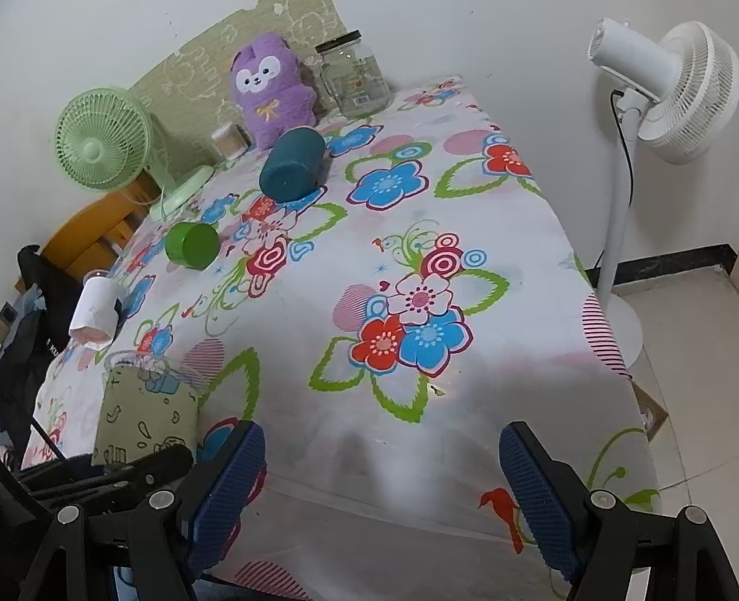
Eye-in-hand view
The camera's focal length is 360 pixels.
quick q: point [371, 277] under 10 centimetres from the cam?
No

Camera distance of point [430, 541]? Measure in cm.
12.4 centimetres

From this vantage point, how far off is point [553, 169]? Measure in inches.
27.3 inches

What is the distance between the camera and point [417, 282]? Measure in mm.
229 millimetres

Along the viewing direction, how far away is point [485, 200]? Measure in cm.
26.1 centimetres

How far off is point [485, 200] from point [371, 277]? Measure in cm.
10.9 centimetres

